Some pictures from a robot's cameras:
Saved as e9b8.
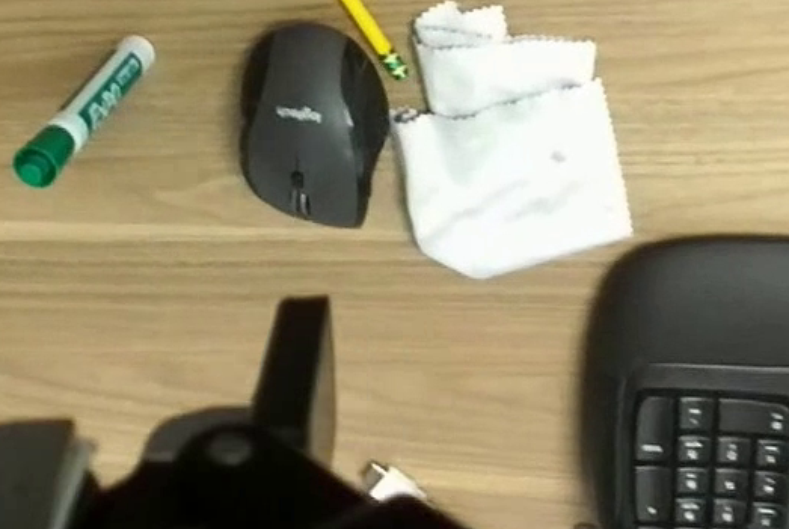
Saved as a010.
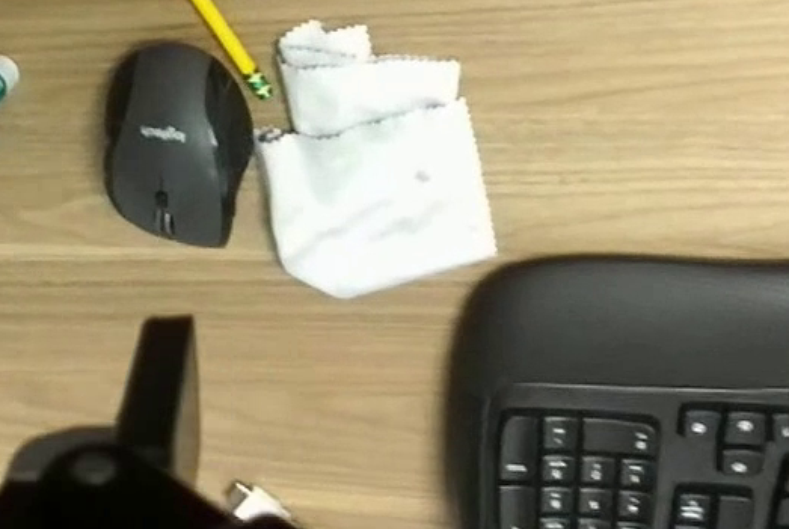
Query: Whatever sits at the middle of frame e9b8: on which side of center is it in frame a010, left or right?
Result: left
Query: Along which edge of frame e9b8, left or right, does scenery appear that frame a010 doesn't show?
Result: left
